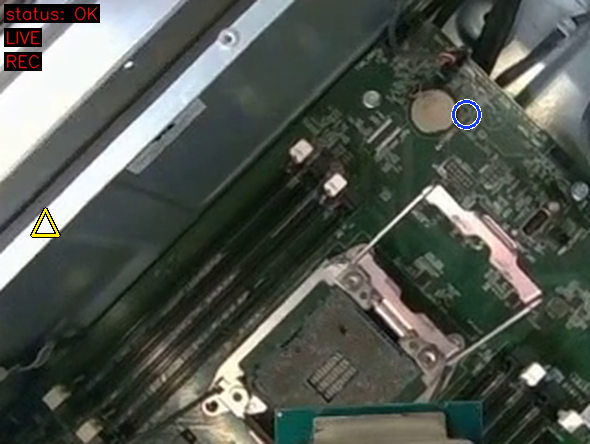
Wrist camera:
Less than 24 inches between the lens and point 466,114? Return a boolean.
true

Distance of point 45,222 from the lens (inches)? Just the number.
7.3

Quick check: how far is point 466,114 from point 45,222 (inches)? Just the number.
8.0

